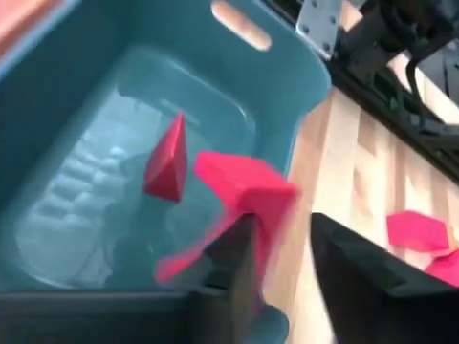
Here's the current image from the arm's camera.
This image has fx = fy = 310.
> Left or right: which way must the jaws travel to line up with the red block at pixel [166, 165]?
Left.
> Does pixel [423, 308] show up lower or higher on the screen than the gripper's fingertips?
Lower.
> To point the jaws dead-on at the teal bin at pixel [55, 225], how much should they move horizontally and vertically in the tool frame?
11.7 cm to the left and 2.7 cm down.
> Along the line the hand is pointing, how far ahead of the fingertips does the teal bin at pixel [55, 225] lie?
Approx. 5.0 cm.
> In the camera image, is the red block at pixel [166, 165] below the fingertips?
No.
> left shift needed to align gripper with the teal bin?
Yes.
